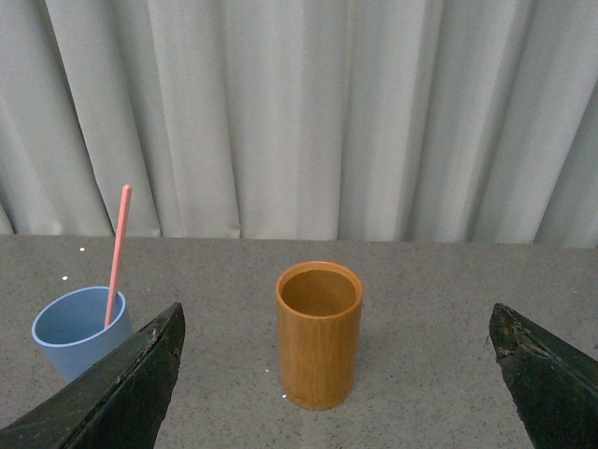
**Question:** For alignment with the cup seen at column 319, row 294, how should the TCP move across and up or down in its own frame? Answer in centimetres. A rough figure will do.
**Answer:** Right 1 cm, then down 18 cm

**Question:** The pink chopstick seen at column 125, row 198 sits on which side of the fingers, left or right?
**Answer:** Left

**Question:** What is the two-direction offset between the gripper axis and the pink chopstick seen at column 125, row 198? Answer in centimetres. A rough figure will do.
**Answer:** Left 18 cm, then down 8 cm

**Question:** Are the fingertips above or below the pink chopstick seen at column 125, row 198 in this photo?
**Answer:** Below

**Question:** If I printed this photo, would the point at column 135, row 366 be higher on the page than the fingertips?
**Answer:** No

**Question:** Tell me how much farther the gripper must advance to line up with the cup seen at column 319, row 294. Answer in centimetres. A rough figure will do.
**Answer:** ~22 cm

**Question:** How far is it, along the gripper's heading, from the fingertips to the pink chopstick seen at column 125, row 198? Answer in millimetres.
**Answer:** ~247 mm

